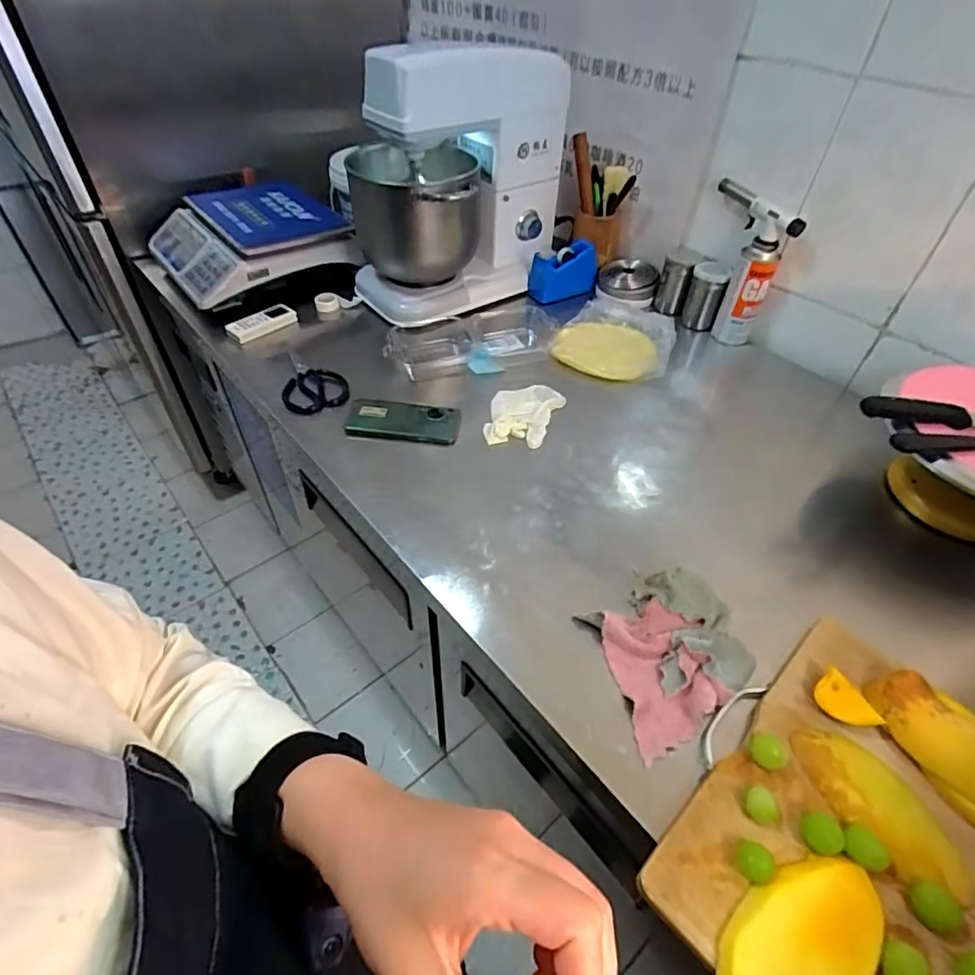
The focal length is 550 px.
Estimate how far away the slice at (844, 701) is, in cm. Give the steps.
Edge pixels: (824, 671), (882, 726)
Real span parallel to the image plane ≈ 7.6 cm
Apparent span = √((882 - 824)² + (726 - 671)²) = 80 px
Distance from the camera = focal length × real span / apparent span = 550 × 7.6 / 80 = 52.2 cm
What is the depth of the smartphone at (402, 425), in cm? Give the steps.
Edge pixels: (347, 415), (460, 428)
Real span parallel to the image plane ≈ 17.3 cm
Apparent span = √((460 - 347)² + (428 - 415)²) = 114 px
Distance from the camera = focal length × real span / apparent span = 550 × 17.3 / 114 = 83.5 cm
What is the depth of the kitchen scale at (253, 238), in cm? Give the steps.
Edge pixels: (163, 269), (341, 215)
Real span parallel to the image plane ≈ 36.9 cm
Apparent span = √((341 - 163)² + (269 - 215)²) = 186 px
Distance from the camera = focal length × real span / apparent span = 550 × 36.9 / 186 = 109.1 cm
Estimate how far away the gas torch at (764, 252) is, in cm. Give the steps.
Edge pixels: (780, 208), (713, 337)
Real span parallel to the image plane ≈ 26.0 cm
Apparent span = √((780 - 713)² + (337 - 208)²) = 145 px
Distance from the camera = focal length × real span / apparent span = 550 × 26.0 / 145 = 98.6 cm
